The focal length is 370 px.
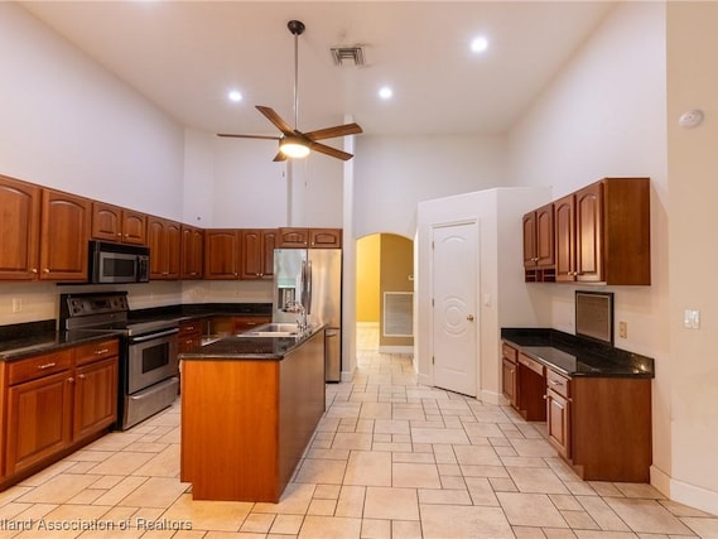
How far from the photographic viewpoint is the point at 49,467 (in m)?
2.84

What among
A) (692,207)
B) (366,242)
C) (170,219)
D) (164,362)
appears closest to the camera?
(692,207)

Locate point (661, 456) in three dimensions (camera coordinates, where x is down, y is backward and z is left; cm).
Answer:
(129, -250, -210)

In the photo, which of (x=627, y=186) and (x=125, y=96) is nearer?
(x=627, y=186)

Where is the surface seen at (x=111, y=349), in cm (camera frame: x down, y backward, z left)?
(72, -340, 225)

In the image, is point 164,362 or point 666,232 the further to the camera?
point 164,362

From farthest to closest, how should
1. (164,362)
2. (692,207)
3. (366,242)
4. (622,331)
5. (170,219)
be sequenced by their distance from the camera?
(366,242)
(170,219)
(164,362)
(622,331)
(692,207)

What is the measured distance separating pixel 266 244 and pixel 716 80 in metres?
4.98

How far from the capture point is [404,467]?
9.26ft

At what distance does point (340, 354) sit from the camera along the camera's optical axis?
519 centimetres

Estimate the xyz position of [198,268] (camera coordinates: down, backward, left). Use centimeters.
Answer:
(-2, -552, 238)

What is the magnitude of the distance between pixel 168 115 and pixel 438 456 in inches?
215

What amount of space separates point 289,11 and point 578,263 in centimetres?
325

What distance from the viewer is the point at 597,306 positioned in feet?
10.5

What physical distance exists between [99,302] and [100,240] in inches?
27.2

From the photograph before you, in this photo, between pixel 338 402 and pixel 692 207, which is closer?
pixel 692 207

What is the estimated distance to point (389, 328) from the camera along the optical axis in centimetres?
737

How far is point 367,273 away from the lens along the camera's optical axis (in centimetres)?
1067

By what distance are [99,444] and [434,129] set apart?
5.57 metres

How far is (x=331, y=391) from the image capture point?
477cm

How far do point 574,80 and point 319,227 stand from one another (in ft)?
12.0

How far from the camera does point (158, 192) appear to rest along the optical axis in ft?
16.6

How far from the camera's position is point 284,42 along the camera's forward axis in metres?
3.61
